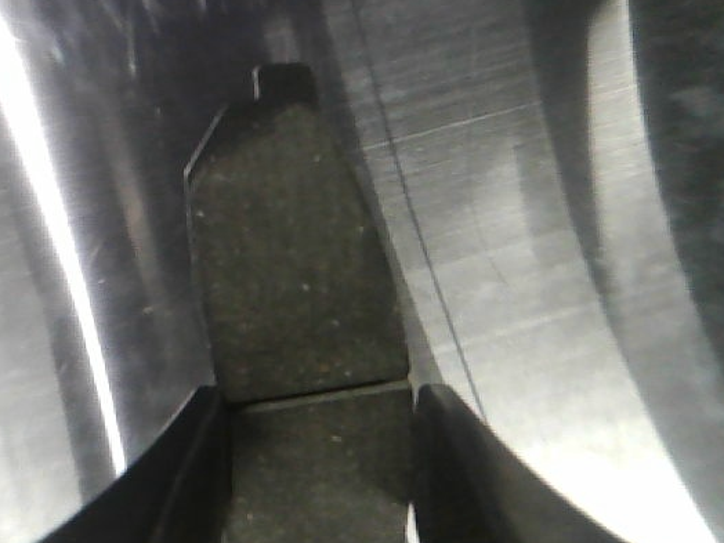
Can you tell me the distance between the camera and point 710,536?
0.203 meters

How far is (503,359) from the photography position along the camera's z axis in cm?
18.6

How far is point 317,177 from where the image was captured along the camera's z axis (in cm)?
11.7

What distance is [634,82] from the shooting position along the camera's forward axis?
186 mm

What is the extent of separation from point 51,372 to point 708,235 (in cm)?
17.9

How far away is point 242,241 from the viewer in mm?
117

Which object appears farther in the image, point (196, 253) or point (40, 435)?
point (40, 435)

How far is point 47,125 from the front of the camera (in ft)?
0.559

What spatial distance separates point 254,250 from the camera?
4.61 inches

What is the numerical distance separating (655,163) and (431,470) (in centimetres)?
11.9

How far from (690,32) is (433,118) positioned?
0.242ft

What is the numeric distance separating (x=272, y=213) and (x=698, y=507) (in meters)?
0.159

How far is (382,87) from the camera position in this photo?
0.176 m

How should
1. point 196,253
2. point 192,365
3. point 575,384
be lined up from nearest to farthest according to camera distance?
point 196,253 → point 192,365 → point 575,384

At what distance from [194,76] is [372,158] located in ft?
0.174

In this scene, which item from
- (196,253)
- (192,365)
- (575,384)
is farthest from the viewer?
(575,384)

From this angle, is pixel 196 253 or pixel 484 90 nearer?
pixel 196 253

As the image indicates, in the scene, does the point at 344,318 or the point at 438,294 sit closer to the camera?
the point at 344,318

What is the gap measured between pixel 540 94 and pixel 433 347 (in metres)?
0.072

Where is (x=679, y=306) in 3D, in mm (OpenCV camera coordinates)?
(86, 9, 194)

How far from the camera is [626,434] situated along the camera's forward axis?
0.195 meters

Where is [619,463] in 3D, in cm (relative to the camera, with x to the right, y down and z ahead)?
(7.1, 5.3, 19.5)

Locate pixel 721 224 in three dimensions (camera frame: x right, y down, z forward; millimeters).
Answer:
(99, -13, 196)
